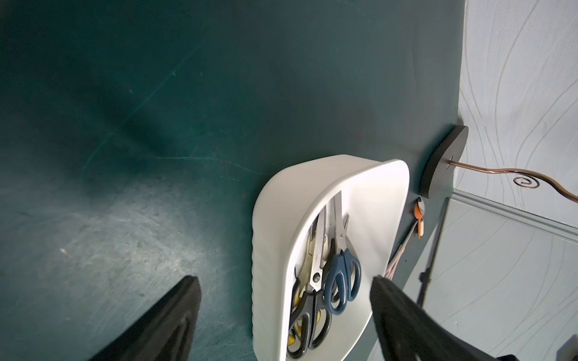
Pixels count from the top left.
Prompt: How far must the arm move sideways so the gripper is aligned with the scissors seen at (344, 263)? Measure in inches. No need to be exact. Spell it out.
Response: three inches right

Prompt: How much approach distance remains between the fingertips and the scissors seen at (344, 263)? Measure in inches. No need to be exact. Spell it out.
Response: four inches

